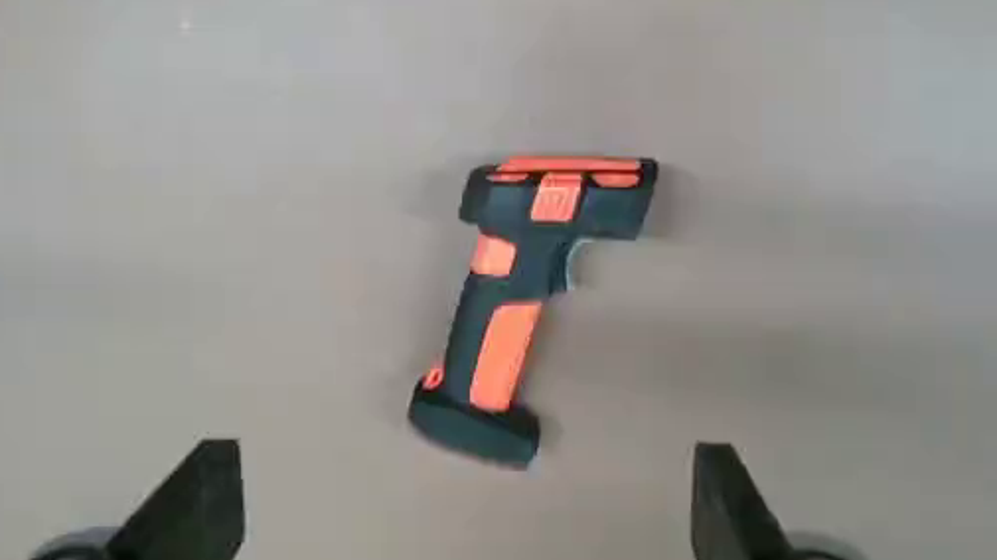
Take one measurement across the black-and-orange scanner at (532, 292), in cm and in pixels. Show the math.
Physical size ~ 18.6 cm
Edge pixels: (490, 460), (567, 158)
Apparent size = sqrt((567 - 490)**2 + (460 - 158)**2) = 312 px
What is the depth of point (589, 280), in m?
0.465
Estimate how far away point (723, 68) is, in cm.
44.8
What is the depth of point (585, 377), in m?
0.471
